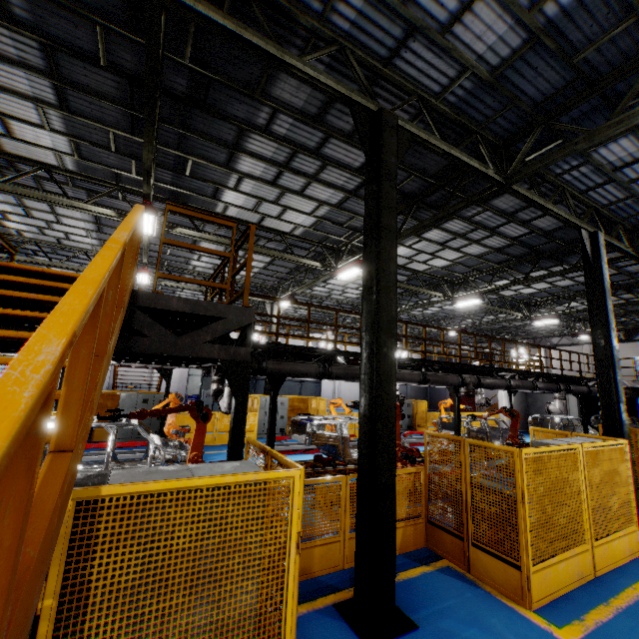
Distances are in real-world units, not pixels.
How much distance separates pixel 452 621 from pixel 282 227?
39.5 feet

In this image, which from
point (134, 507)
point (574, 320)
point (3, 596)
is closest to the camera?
point (3, 596)

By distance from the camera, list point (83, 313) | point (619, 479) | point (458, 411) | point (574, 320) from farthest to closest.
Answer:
1. point (574, 320)
2. point (458, 411)
3. point (619, 479)
4. point (83, 313)

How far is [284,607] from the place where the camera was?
3057 mm

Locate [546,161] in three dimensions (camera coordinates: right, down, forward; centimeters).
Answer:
(490, -341, 689)

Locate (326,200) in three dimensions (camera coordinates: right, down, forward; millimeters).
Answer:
(253, -4029, 10789)

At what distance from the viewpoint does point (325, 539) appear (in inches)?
214

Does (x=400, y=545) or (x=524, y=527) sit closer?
(x=524, y=527)

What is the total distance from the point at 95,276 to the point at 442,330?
12655mm

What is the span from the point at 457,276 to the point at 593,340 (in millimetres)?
8691

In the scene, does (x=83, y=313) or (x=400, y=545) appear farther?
(x=400, y=545)

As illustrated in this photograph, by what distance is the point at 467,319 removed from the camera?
92.3ft

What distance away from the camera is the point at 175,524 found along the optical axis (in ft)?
9.23

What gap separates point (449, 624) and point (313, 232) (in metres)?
11.9

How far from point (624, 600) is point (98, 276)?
27.3ft

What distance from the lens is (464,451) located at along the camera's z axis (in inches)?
237

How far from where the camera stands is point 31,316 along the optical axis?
2648 mm

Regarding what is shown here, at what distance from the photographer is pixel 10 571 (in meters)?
0.88

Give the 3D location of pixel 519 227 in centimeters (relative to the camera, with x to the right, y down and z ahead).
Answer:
(745, -344, 1189)

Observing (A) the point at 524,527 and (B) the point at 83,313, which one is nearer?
(B) the point at 83,313

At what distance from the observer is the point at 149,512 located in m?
2.65

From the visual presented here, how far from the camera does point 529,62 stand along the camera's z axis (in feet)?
19.5

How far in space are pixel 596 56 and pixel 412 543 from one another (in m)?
9.74
